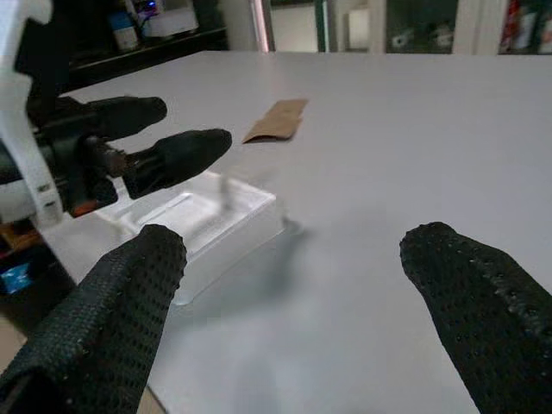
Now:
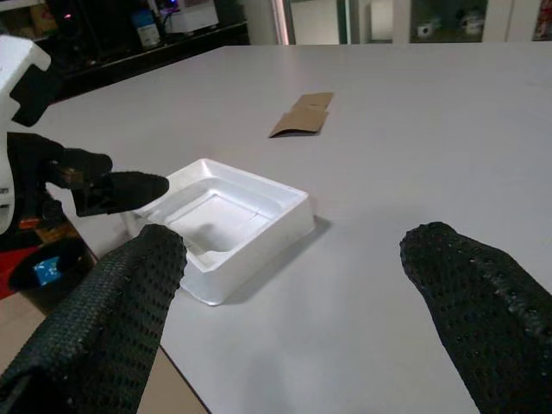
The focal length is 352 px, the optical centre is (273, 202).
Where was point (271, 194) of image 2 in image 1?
[242, 196]
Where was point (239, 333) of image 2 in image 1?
[206, 331]
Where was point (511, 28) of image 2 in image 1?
[477, 42]
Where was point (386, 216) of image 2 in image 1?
[353, 218]
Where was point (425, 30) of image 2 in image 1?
[399, 41]
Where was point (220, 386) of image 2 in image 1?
[185, 383]
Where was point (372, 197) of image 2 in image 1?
[340, 199]
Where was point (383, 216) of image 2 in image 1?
[349, 218]
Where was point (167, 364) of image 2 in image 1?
hidden
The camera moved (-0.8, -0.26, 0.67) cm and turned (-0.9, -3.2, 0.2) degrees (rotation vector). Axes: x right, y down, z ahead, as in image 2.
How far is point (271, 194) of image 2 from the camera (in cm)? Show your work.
Same point in image 1: (242, 196)
Lens distortion: small
Without the rotation = (242, 196) rotated by (0.9, 3.2, -0.2) degrees = (262, 191)
Parallax in x = 262 - 271 = -9 px, too small to triangulate
Depth ≈ 28.6 cm
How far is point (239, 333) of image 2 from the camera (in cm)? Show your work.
Same point in image 1: (206, 331)
Lens distortion: small
Without the rotation = (206, 331) rotated by (0.9, 3.2, -0.2) degrees = (227, 324)
Parallax in x = 227 - 239 = -12 px
Pixels from centre = 227 - 273 = -46 px
Depth = (focal length · move right - pixels from centre · move ahead) / parallax = (352 · (-0.8) - (-46) · 0.67) / (-12) = (-281.6 - (-30.82)) / (-12) = -250.78 / (-12) = 20.9 cm
